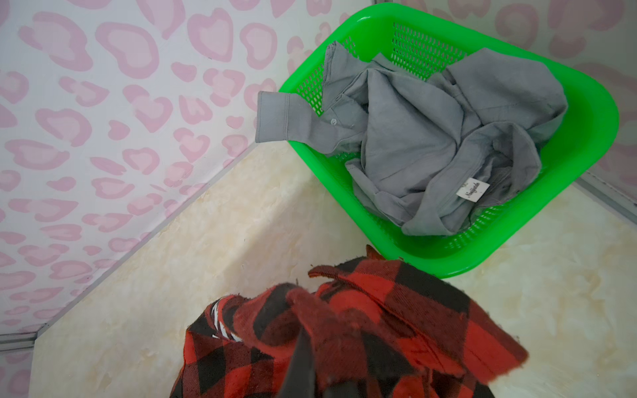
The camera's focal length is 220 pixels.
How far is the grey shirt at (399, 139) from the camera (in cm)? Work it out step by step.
Real size ≈ 36.9 cm
Edge pixels: (256, 133), (542, 145)
Apparent size = √((542 - 256)² + (145 - 133)²) = 286 px
Distance from the camera = focal length · real size / apparent size = 220 · 36.9 / 286 = 28.4 cm
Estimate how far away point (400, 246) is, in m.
0.257
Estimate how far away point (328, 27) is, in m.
0.442
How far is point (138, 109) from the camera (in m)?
0.386
